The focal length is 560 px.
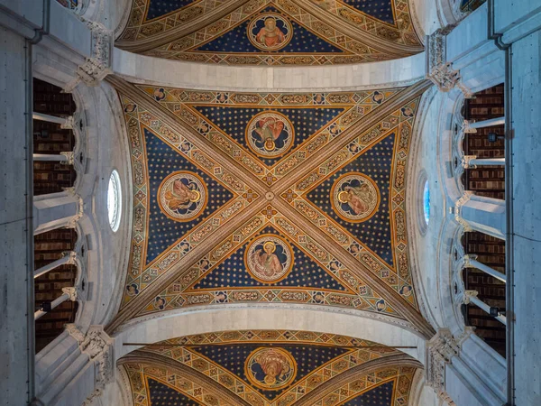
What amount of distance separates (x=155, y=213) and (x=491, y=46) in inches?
438

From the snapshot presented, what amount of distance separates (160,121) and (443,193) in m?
8.44

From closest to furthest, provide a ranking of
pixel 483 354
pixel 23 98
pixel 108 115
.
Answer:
pixel 23 98 → pixel 483 354 → pixel 108 115

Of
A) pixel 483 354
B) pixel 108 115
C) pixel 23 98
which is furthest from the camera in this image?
pixel 108 115

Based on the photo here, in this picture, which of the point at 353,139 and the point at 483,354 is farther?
the point at 353,139

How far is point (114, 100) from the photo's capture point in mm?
15836

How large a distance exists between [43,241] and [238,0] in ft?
28.2

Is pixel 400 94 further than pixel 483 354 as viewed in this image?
Yes

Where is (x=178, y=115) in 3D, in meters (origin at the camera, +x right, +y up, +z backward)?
(-2.79, 2.66, -16.81)

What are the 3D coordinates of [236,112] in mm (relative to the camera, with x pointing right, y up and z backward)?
(-1043, 2796, -17156)

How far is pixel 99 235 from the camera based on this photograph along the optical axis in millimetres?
14773

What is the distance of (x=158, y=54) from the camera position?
15.8 m

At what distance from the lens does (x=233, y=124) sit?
56.6 feet

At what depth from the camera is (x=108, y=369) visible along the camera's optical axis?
46.3 feet

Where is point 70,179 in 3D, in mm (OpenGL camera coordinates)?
(-4890, 585, -13617)

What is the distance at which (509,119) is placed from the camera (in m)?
9.59

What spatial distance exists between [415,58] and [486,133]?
2752 millimetres

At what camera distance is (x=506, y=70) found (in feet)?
32.0

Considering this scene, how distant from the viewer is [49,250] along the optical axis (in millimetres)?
14031

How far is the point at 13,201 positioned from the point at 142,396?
396 inches

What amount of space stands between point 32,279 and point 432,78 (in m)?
9.85

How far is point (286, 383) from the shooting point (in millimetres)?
17688
